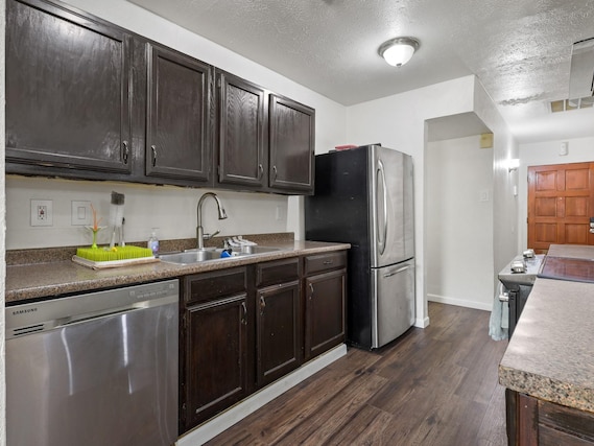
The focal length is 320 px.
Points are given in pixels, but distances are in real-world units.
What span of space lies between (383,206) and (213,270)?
1.61 meters

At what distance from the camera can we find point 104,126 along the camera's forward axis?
1524mm

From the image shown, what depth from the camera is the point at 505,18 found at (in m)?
2.12

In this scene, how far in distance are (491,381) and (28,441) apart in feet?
8.41

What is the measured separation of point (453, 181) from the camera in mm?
4111

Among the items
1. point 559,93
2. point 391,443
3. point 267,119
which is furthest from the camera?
point 559,93

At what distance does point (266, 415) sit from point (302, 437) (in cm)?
27

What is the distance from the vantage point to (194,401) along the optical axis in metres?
1.58

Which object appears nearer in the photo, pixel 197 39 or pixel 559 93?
pixel 197 39

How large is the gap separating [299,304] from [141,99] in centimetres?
155

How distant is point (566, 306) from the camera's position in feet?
2.85

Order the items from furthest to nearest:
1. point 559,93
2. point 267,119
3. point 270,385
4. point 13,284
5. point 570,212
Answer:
point 570,212
point 559,93
point 267,119
point 270,385
point 13,284

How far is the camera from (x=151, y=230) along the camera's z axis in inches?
80.8

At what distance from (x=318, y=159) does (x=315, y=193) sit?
1.05ft

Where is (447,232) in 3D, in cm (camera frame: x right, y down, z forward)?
(194, 12, 418)

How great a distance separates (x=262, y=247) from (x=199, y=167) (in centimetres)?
83

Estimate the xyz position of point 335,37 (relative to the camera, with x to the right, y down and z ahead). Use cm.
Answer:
(28, -135, 233)

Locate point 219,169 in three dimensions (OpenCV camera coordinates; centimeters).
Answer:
(-49, -34, 203)

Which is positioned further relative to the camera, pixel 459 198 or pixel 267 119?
pixel 459 198

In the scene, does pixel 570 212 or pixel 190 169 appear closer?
pixel 190 169

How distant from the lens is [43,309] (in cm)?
112

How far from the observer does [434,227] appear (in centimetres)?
430

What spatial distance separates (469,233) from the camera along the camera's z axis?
3984 mm
